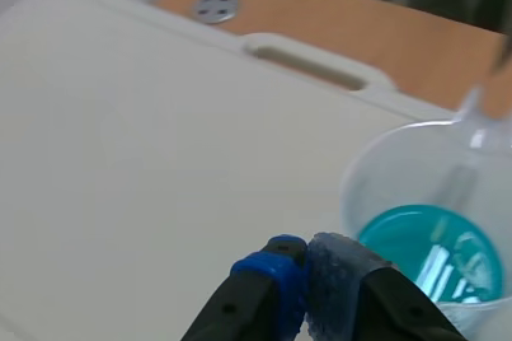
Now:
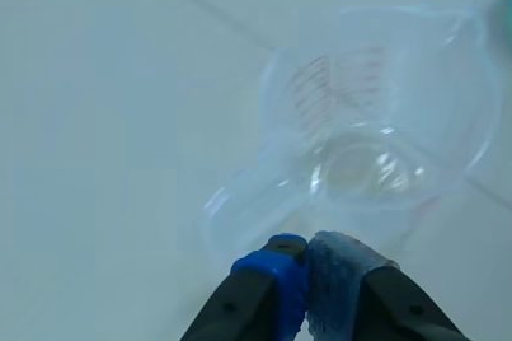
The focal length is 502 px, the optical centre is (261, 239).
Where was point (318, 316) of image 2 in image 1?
on the gripper
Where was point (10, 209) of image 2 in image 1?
out of view
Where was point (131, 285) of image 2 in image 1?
out of view
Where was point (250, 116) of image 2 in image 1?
out of view
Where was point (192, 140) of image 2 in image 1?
out of view
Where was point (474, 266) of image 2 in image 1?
out of view
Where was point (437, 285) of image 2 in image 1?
out of view
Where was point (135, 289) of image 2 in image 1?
out of view
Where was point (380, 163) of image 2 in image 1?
out of view
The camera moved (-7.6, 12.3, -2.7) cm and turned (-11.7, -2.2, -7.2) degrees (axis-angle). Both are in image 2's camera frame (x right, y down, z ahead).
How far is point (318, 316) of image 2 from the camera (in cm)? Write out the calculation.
Match in image 1: it moves with the camera, so can't triangulate
Estimated depth ≈ 12.4 cm
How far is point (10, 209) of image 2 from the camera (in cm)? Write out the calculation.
Match in image 1: out of view, so can't triangulate
Estimated depth ≈ 29.0 cm
